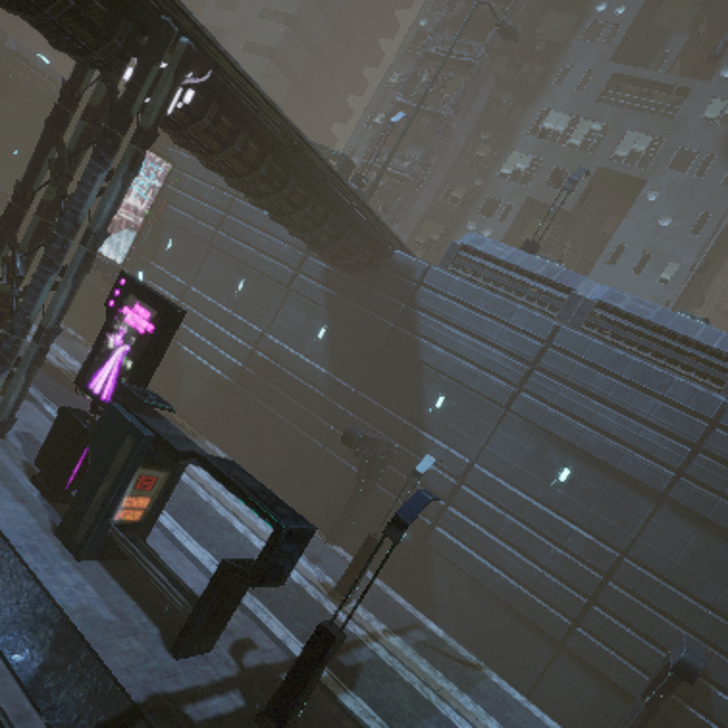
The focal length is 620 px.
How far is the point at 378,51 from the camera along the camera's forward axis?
63.8 metres

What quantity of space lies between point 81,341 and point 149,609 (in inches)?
990

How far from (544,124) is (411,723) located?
37558 mm

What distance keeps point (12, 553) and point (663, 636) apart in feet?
62.2

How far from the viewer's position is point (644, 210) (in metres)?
37.6

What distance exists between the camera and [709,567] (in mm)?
19545

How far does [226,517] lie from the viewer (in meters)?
21.1

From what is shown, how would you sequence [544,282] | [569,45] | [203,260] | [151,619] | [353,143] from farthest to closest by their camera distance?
1. [353,143]
2. [569,45]
3. [203,260]
4. [544,282]
5. [151,619]

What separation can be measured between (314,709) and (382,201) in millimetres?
36461

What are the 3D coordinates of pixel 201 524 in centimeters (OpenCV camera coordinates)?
(-531, 525, 1920)

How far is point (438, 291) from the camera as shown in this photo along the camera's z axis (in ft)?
85.5

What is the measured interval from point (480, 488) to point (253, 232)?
17083mm

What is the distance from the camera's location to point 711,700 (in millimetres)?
18360

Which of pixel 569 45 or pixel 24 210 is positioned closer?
pixel 24 210

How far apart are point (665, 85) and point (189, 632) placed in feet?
133

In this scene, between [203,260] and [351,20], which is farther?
[351,20]

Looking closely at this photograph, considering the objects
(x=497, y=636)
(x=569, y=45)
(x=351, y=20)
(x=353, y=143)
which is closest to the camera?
(x=497, y=636)

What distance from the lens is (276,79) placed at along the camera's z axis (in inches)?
2196

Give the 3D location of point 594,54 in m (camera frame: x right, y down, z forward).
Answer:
(13.94, -18.67, 41.55)

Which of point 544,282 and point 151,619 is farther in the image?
point 544,282

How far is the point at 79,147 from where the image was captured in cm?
1828

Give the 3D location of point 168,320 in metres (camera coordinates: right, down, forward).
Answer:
(-4.80, -1.00, 14.95)

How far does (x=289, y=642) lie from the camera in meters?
15.2
